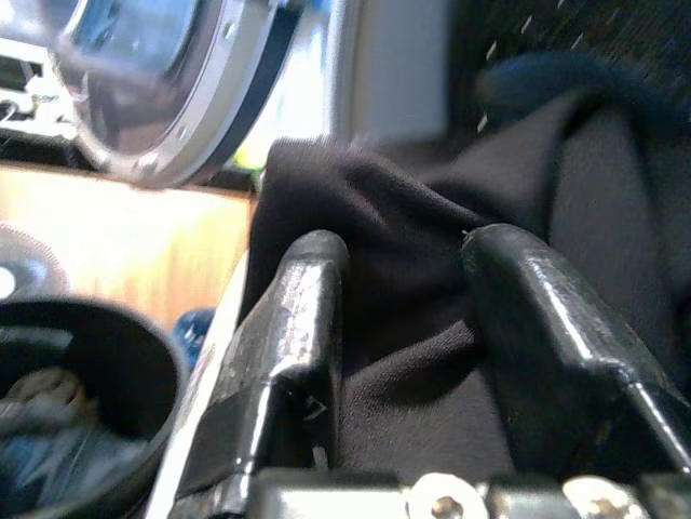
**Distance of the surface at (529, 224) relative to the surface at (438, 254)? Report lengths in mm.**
Best guess: 23 millimetres.

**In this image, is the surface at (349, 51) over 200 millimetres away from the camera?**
Yes

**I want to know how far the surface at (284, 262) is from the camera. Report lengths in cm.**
Maybe 8.0 centimetres.

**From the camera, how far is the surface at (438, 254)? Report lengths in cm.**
10.8 centimetres, roughly.

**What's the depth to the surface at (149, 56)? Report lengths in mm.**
About 302 millimetres.

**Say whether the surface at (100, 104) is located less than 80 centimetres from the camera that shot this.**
Yes

